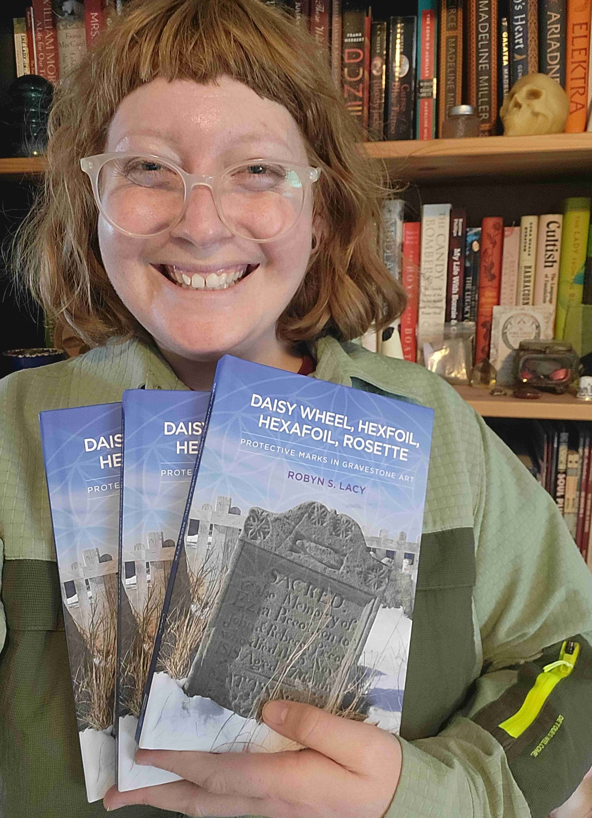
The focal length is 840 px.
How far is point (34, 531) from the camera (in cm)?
51.7
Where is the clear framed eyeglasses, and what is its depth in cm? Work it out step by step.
Position in the image: (170, 190)
Edge pixels: (93, 189), (304, 198)
Apparent size = sqrt((304 - 93)**2 + (198 - 189)**2) = 211 px
Real size ~ 12.8 cm
Depth = focal length * real size / apparent size = 840 * 12.8 / 211 = 51.0 cm
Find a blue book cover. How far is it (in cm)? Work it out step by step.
Position in the image: (148, 546)
Edge pixels: (125, 788), (164, 392)
Apparent size = sqrt((164 - 125)**2 + (788 - 392)**2) = 398 px
Real size ~ 21.1 cm
Depth = focal length * real size / apparent size = 840 * 21.1 / 398 = 44.5 cm
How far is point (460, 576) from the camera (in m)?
0.554
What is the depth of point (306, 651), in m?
0.448
